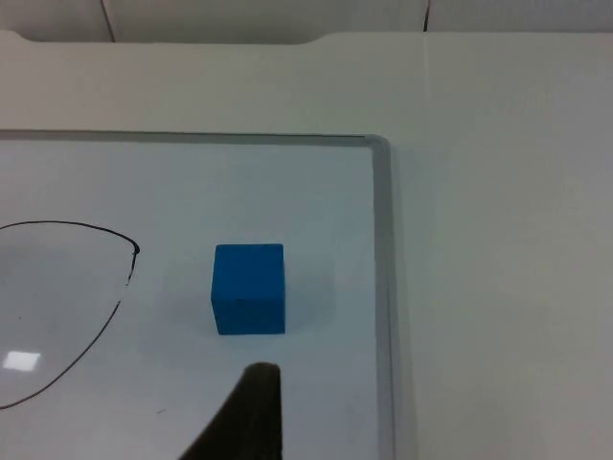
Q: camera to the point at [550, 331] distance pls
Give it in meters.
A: 0.42 meters
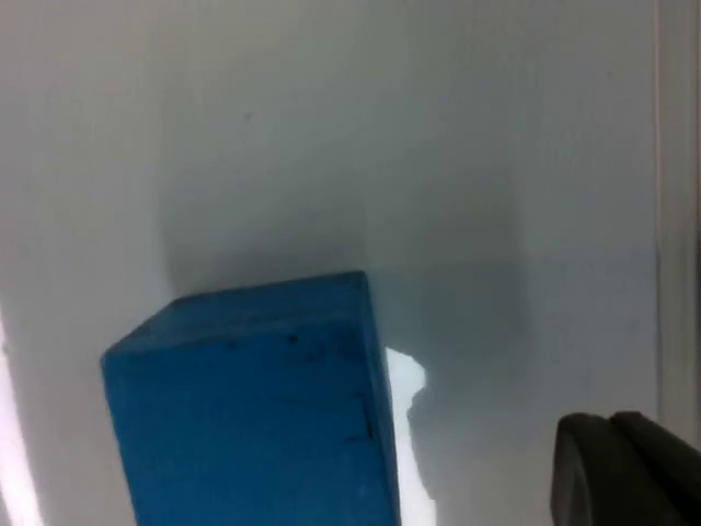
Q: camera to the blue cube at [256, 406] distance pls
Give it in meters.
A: 0.12 meters
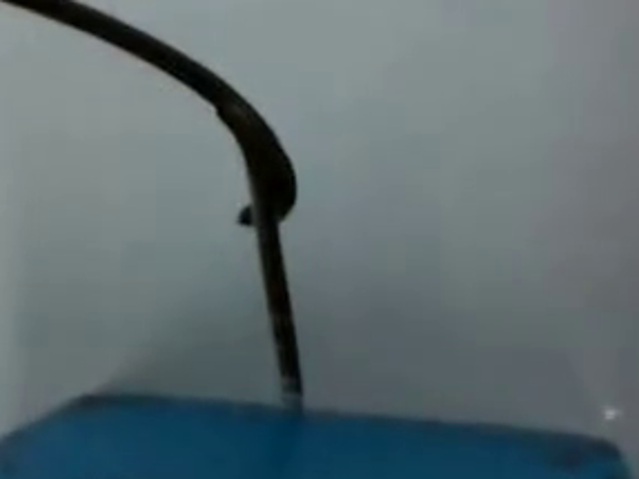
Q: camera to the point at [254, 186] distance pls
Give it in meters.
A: 0.13 meters
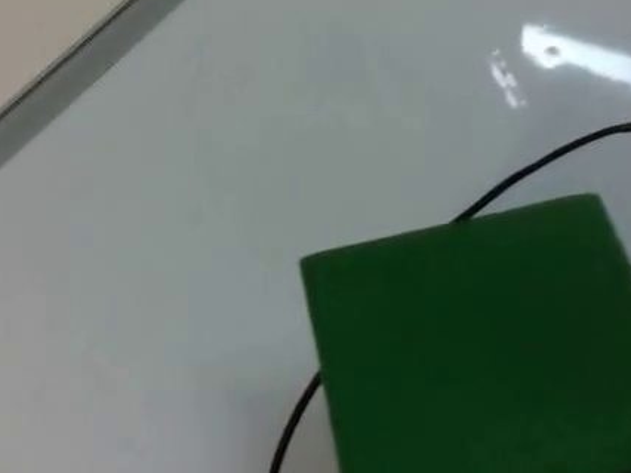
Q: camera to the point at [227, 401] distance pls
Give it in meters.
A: 0.20 meters
